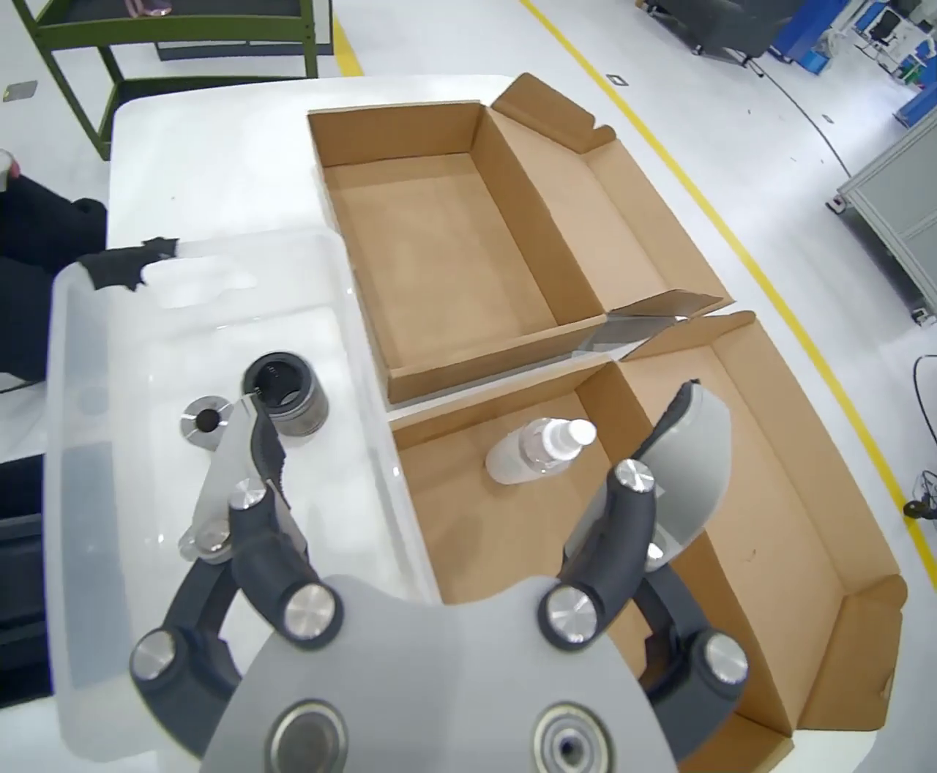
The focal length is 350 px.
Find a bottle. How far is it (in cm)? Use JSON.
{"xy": [539, 450], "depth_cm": 22.0}
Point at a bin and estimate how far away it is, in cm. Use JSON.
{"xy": [94, 438], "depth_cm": 23.4}
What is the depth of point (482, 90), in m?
0.532
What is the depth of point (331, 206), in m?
0.344
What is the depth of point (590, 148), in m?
0.524
